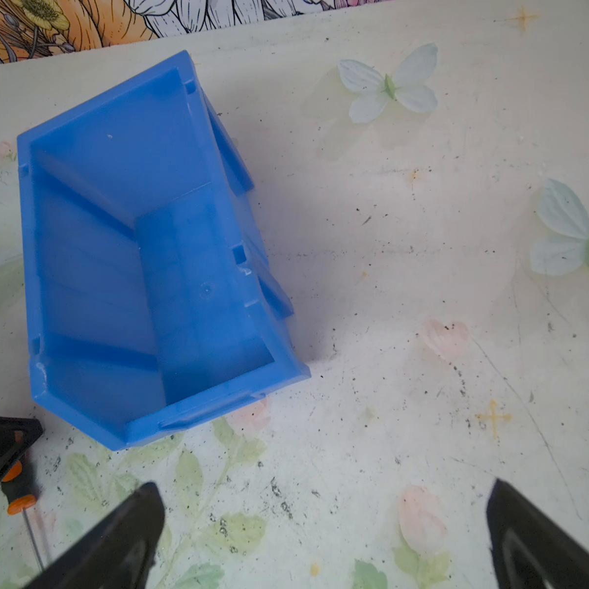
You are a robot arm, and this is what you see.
How far sideways must you move the gripper to be aligned with the screwdriver?
[A] left by 0.276 metres
[B] right by 0.276 metres
[A]
How far in the gripper's pointing direction does the screwdriver lie beyond the fingertips?
[A] 0.284 metres
[B] 0.575 metres
[C] 1.167 metres
[D] 0.140 metres
[D]
